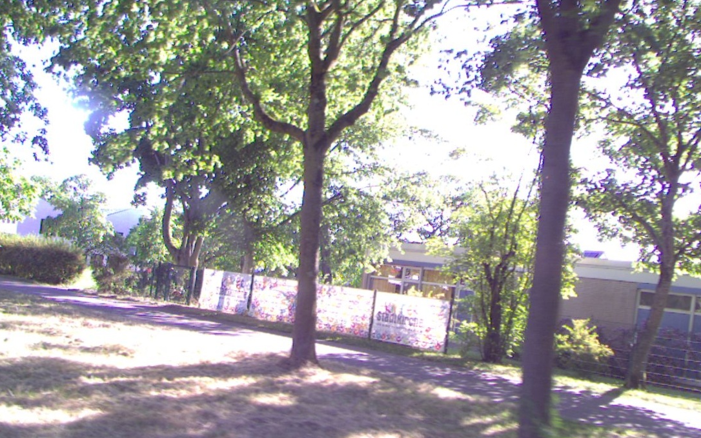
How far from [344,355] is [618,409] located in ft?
19.4

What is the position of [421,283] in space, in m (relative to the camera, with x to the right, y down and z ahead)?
(2.96, 2.58, 26.15)

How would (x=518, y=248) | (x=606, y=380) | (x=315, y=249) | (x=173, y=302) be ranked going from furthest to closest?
(x=173, y=302)
(x=518, y=248)
(x=606, y=380)
(x=315, y=249)

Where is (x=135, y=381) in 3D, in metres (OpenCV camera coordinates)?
(-2.65, 1.93, 7.75)

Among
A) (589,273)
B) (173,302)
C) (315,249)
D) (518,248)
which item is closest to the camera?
(315,249)

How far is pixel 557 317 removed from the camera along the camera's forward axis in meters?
4.47

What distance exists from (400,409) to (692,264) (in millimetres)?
12032

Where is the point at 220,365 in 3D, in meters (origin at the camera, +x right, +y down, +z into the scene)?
(-2.03, 2.20, 9.77)

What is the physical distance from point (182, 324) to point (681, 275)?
13748 millimetres

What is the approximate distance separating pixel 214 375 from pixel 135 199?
24251 millimetres

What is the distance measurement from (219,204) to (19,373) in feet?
59.1

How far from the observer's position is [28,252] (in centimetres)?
2833

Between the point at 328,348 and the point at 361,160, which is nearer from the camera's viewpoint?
the point at 328,348

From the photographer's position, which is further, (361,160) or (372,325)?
(361,160)

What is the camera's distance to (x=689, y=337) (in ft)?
65.6

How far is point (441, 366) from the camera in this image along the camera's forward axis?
1459 cm

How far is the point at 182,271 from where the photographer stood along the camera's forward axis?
25.2 m

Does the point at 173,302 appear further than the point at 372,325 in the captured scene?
Yes

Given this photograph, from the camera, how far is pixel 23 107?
57.8 ft

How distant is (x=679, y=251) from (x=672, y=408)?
6268mm

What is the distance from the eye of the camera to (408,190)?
74.3 ft

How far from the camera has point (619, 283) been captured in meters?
21.5

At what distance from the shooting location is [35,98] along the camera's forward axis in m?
18.6
